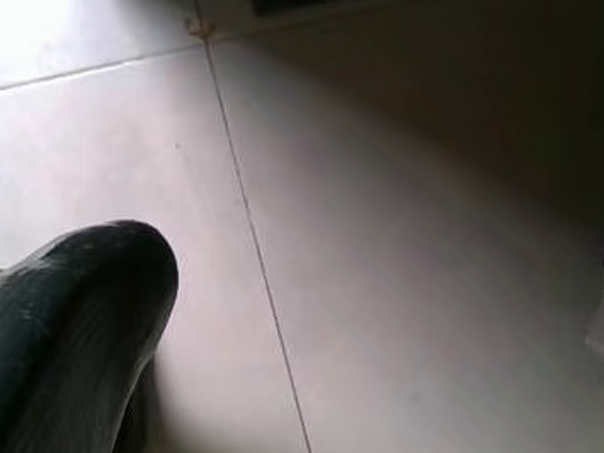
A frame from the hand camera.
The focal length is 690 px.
From where the camera is, is the point at [438, 412] the more distant one compared to the point at [72, 275]? True or false?
true
What distance separates the point at [28, 41] from the point at [75, 4]?
The point at [28, 41] and the point at [75, 4] sit about 2.1 inches from each other.
Could you check which is nearer to the camera, the point at [102, 436] or the point at [75, 4]?
The nearer to the camera, of the point at [102, 436] and the point at [75, 4], is the point at [102, 436].
Depth reading at the point at [182, 441]?
Judging by eye, the point at [182, 441] is 25.2 inches from the camera.
The point at [28, 41] — depth?
The point at [28, 41] sits 24.3 inches from the camera.
Length of the straight line joining the point at [182, 441] and the point at [72, 275]?
From the point at [182, 441] to the point at [72, 275] it is 23.7 inches.
